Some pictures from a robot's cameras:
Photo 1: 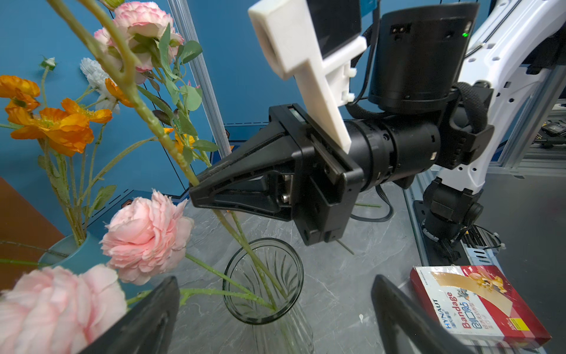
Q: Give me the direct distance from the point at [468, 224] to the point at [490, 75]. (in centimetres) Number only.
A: 29.5
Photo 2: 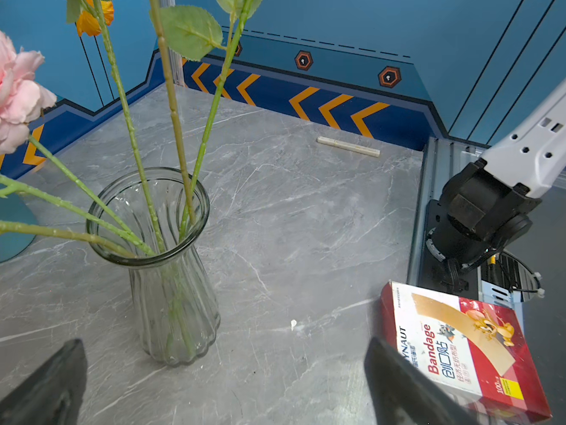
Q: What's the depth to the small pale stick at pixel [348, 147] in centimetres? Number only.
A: 66.7
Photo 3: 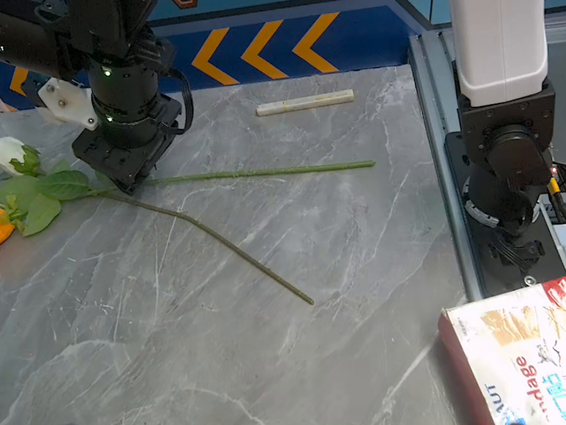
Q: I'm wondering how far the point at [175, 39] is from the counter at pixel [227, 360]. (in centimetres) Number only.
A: 48.0
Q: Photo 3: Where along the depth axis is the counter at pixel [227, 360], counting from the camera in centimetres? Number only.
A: 38.1
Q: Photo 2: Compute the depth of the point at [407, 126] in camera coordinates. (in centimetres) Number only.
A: 73.3
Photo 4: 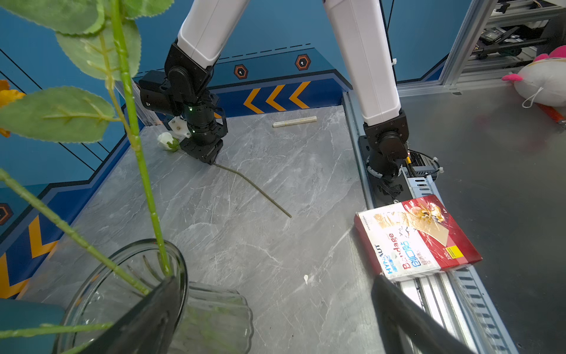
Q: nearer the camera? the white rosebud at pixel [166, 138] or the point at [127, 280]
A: point at [127, 280]
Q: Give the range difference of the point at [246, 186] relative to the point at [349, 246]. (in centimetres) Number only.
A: 12.4
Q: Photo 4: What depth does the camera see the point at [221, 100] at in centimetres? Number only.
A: 71.7
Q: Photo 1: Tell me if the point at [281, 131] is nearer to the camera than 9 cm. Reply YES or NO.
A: NO
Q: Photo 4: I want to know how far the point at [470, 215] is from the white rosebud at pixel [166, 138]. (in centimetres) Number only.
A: 72.9
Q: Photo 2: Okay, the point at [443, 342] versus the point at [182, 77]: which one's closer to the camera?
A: point at [443, 342]
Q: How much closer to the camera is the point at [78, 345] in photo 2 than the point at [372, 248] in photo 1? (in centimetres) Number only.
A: 39.2
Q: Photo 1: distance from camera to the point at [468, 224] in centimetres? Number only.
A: 38.8
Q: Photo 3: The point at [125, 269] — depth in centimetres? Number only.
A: 46.2
